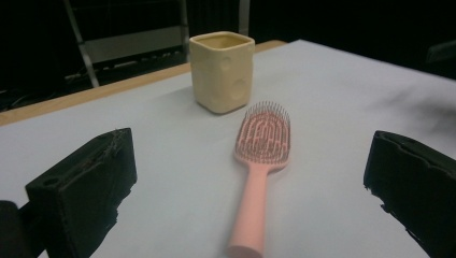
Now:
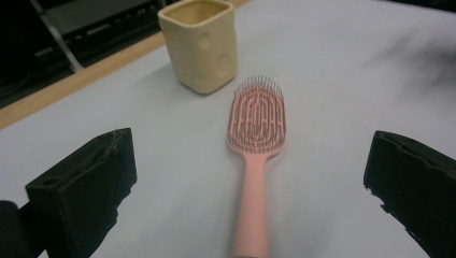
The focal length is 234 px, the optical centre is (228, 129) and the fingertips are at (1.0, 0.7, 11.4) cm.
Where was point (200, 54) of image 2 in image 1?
[220, 74]
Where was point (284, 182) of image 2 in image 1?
[284, 194]
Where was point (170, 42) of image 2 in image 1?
[195, 63]
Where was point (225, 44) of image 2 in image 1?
[243, 71]
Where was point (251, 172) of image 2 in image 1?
[253, 178]
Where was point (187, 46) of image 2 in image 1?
[210, 66]
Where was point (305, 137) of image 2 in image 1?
[308, 159]
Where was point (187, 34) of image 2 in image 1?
[212, 56]
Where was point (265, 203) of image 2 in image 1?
[264, 205]
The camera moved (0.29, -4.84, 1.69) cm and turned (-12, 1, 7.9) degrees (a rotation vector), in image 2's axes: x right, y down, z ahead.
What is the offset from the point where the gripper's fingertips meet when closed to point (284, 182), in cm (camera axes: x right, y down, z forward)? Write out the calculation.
In image 1: (284, 194)
Lens distortion: small
Without the rotation = (284, 194) rotated by (12, -1, -7.9) degrees = (283, 136)
Shift in y = 136 - 182 = -46 px
Pixels from centre = 136 - 129 = 7 px
Depth = (focal length * move down - pixels from centre * move ahead) / shift = (234 * (-4.84) - 7 * 1.69) / (-46) = (-1132.56 - 11.83) / (-46) = -1144.39 / (-46) = 24.9 cm
Right of the camera = (x - centre x) * depth / focal length = (284 - 228) * 24.9 / 234 = 6.0 cm
Down from the camera = (y - centre y) * depth / focal length = (182 - 129) * 24.9 / 234 = 5.6 cm
Offset = (right, down, depth) - fingertips = (6.0, 5.6, 24.9) - (1.0, 0.7, 11.4) = (5.0, 4.9, 13.5) cm
Between the fingers? no
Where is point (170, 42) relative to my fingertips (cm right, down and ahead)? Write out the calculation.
In image 1: (195, 63)
Lens distortion: small
Without the rotation = (195, 63) rotated by (12, -1, -7.9) degrees = (175, 12)
Shift in y = 12 - 42 = -30 px
Pixels from centre = 12 - 129 = -117 px
Depth = (focal length * move down - pixels from centre * move ahead) / shift = (234 * (-4.84) - (-117) * 1.69) / (-30) = (-1132.56 - (-197.73)) / (-30) = -934.83 / (-30) = 31.2 cm
Right of the camera = (x - centre x) * depth / focal length = (170 - 228) * 31.2 / 234 = -7.7 cm
Down from the camera = (y - centre y) * depth / focal length = (42 - 129) * 31.2 / 234 = -11.6 cm
Offset = (right, down, depth) - fingertips = (-7.7, -11.6, 31.2) - (1.0, 0.7, 11.4) = (-8.7, -12.3, 19.8) cm
Between the fingers? no
